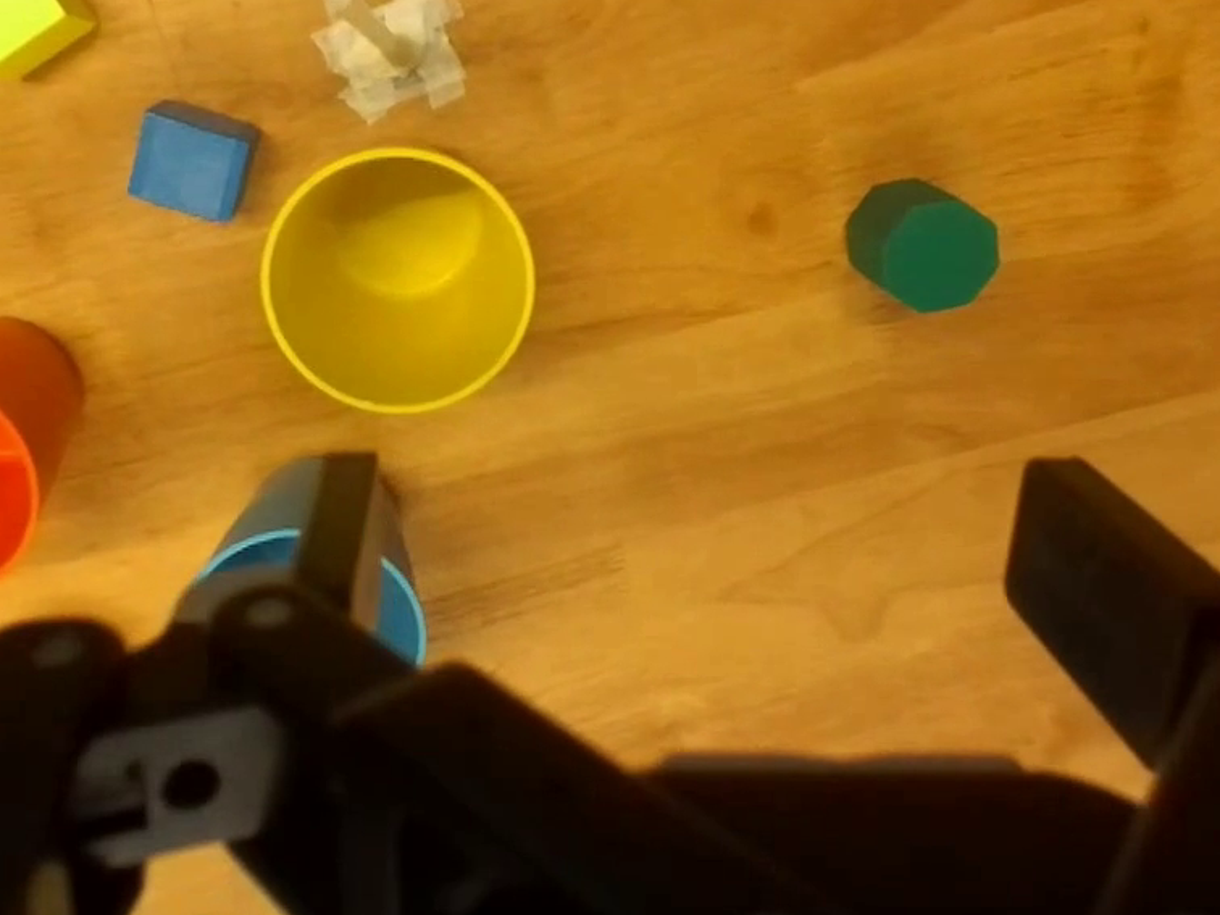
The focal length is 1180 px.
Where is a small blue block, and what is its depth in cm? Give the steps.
Location: (196, 147)
Edge pixels: (137, 144), (246, 176)
Apparent size = sqrt((246 - 137)^2 + (176 - 144)^2) = 114 px
True size: about 3.5 cm
Depth = focal length * true size / apparent size = 1180 * 3.5 / 114 = 36.2 cm
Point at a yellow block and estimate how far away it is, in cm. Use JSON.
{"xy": [8, 10], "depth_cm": 36.3}
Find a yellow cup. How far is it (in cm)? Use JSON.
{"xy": [396, 249], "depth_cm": 41.8}
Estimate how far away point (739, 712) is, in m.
0.484
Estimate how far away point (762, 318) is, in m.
0.430
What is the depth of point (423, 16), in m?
0.392
